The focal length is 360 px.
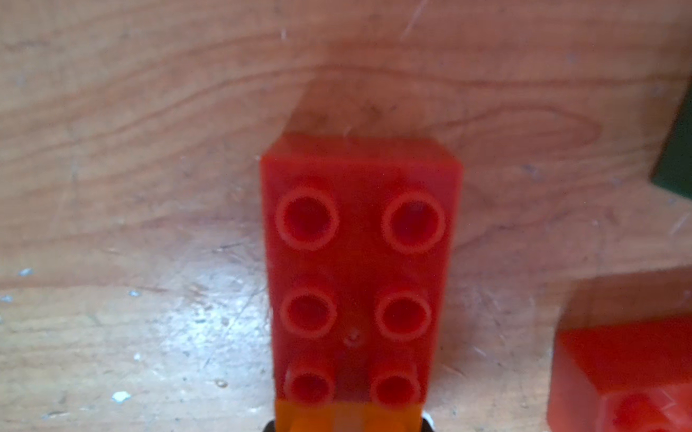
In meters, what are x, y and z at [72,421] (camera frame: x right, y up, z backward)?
(-0.081, -0.057, -0.103)

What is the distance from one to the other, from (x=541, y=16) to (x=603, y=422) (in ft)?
0.259

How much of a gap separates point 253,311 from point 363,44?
0.062m

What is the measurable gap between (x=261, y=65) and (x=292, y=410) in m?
0.066

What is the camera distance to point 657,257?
83 mm

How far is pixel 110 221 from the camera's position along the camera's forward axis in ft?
0.268

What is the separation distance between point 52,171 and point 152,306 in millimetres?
35

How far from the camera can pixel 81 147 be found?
3.00 inches

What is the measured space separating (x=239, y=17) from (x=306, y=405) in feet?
0.228

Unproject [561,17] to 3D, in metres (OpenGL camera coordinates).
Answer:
(0.039, 0.034, -0.067)

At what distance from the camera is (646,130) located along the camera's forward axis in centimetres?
7.3

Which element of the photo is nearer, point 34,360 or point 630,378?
point 630,378

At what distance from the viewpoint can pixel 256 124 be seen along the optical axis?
0.243 ft

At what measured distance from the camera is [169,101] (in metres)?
0.073

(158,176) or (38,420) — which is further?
(38,420)

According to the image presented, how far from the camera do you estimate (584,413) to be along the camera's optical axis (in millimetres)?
79

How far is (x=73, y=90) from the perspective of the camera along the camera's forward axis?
72mm

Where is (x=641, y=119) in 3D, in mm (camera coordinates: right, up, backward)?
(60, 18, -72)

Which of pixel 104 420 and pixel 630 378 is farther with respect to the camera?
pixel 104 420

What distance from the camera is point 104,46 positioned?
70mm
